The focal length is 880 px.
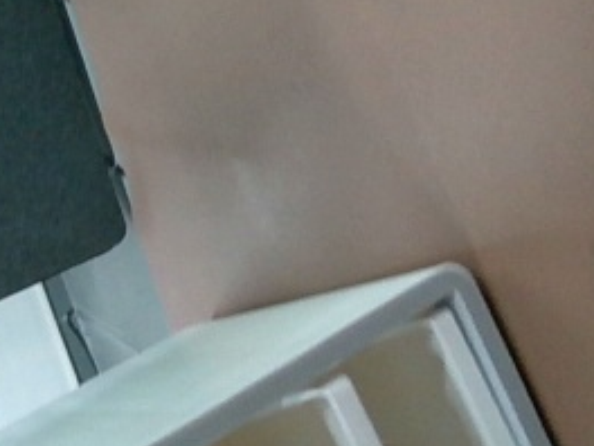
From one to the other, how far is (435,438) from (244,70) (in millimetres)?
235

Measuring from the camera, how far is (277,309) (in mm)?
538

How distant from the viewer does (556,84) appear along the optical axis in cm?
32.8

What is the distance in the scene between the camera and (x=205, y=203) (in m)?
0.634

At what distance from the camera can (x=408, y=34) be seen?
15.10 inches

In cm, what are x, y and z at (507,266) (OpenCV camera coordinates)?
(9.3, 1.9, 39.2)

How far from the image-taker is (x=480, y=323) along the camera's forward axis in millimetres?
404

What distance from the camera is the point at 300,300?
520 mm

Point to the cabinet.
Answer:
[280, 341]

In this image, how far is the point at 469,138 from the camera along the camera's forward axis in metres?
0.379

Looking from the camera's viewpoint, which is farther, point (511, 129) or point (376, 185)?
point (376, 185)

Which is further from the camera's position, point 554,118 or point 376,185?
point 376,185

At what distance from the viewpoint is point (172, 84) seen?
23.65 inches

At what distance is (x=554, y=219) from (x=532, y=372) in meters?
0.087

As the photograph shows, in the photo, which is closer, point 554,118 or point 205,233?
point 554,118

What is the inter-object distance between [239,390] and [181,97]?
0.983 ft

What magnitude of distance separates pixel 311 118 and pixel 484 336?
151mm

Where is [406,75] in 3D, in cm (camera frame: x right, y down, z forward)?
(4.9, -6.7, 39.6)
